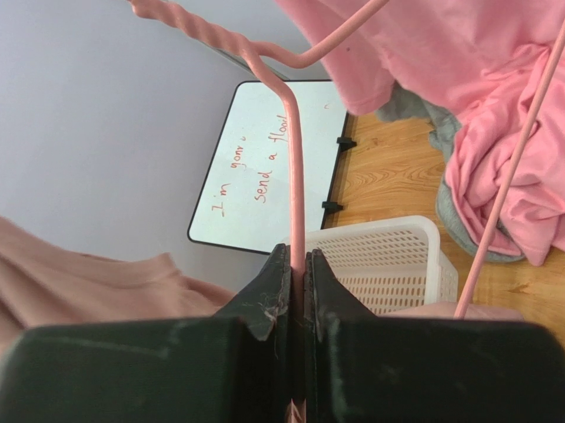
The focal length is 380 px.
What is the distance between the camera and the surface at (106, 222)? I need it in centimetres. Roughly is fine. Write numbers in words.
eighty-one centimetres
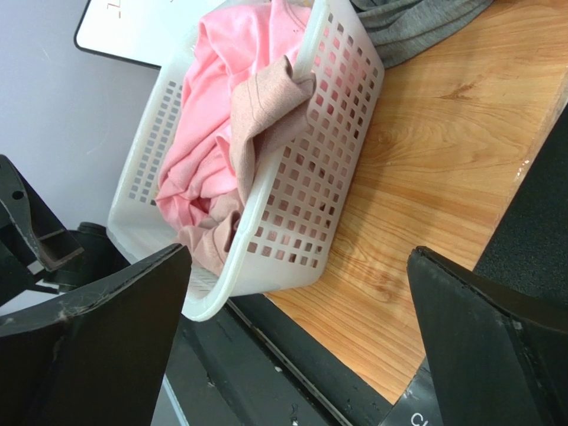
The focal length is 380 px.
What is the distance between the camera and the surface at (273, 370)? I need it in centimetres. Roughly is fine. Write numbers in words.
thirty-two centimetres
